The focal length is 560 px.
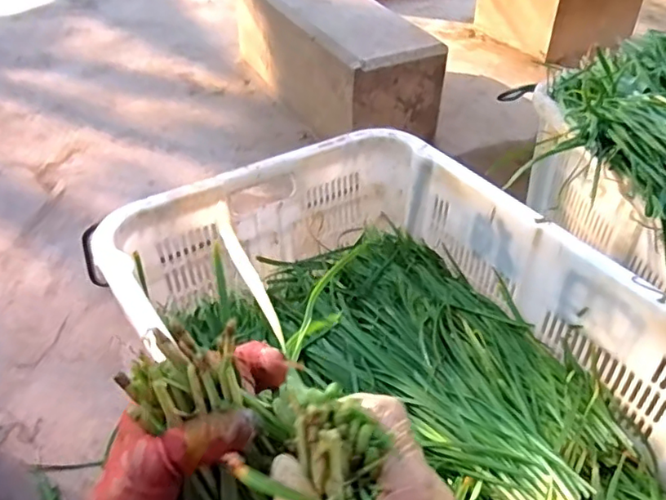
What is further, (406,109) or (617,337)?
(406,109)

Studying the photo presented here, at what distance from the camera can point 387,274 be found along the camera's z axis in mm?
817

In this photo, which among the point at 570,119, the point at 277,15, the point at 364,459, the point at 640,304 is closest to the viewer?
the point at 364,459

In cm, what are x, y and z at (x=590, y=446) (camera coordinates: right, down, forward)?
(28.1, 21.4, 60.5)

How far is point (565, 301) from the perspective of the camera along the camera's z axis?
2.186 feet

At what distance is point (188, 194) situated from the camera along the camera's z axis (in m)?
0.725

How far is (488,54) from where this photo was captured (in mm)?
1694

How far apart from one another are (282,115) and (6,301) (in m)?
0.809

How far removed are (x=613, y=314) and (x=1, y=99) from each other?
1.568 meters

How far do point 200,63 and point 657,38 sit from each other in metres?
1.257

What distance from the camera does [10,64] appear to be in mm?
1712

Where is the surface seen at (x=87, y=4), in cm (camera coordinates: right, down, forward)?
(-86.8, -87.1, 203.3)

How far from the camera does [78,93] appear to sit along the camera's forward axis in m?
1.608

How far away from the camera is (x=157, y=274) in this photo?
0.749m

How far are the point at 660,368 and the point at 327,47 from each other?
0.932 metres

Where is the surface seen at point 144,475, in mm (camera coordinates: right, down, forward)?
(-91, 109, 280)

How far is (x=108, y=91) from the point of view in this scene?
63.52 inches

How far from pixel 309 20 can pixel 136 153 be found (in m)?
0.524

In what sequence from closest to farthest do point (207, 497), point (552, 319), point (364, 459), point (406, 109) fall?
point (364, 459), point (207, 497), point (552, 319), point (406, 109)

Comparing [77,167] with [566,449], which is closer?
[566,449]

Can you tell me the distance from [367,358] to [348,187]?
280 mm

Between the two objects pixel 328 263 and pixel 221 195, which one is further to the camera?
pixel 328 263

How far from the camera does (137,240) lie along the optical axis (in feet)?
2.330
